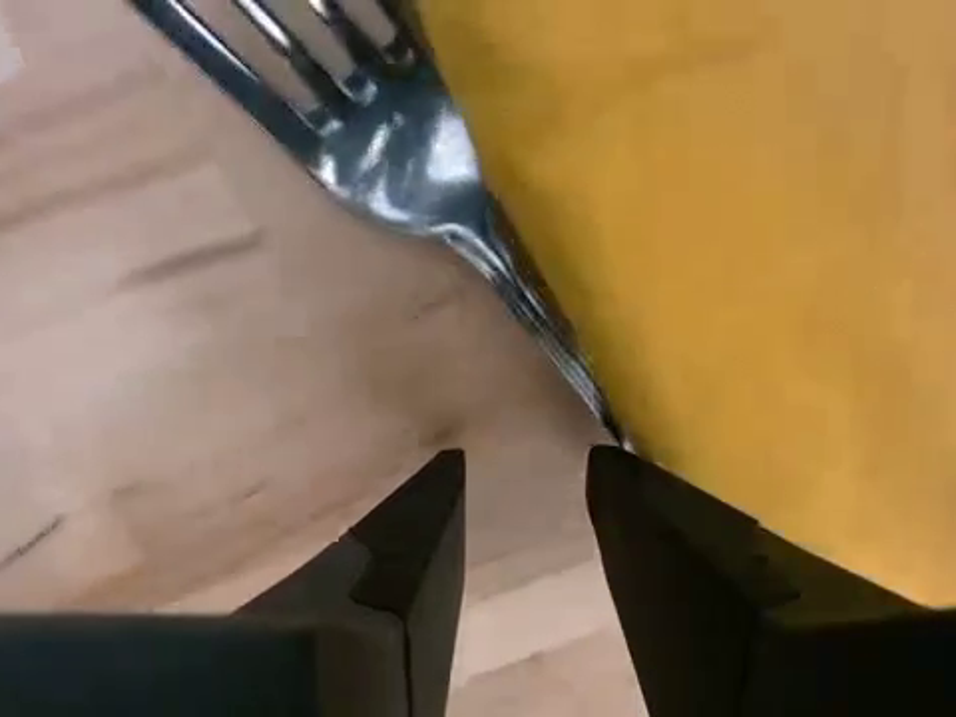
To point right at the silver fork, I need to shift 2.3 centimeters left and 5.4 centimeters up.
